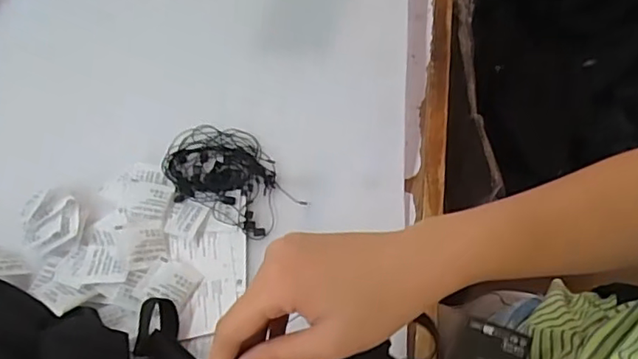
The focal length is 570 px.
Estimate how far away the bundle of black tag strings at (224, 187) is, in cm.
51.2
